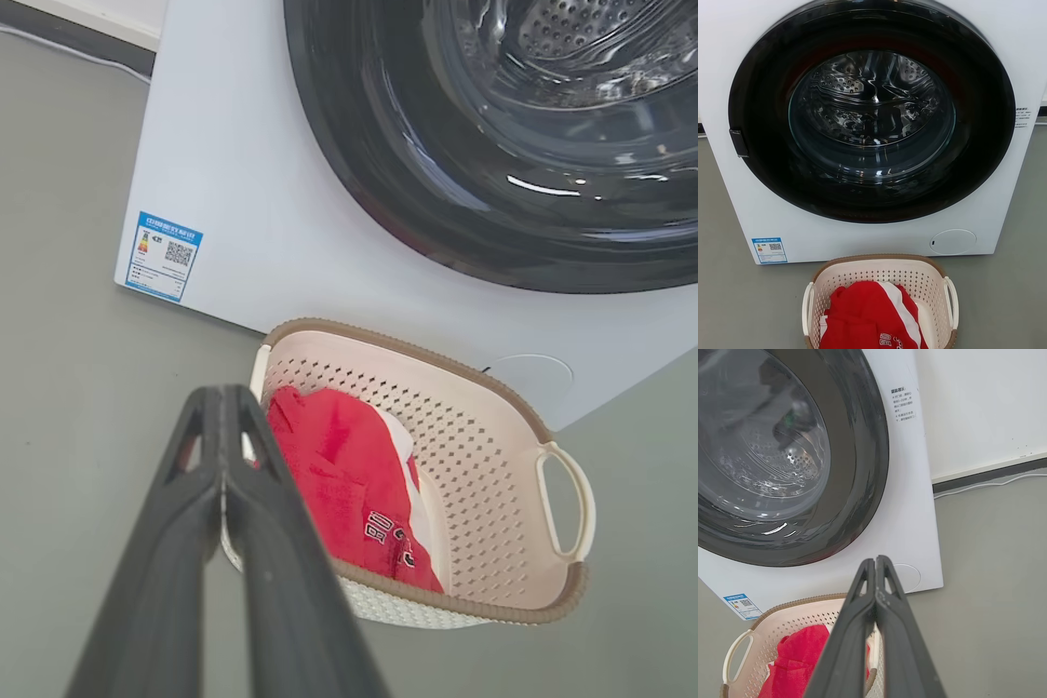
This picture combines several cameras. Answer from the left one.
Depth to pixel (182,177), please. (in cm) 52 cm
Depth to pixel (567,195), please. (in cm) 56 cm
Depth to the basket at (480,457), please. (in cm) 68 cm
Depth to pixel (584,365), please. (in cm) 73 cm
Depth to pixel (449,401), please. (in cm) 66 cm
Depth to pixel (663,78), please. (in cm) 51 cm
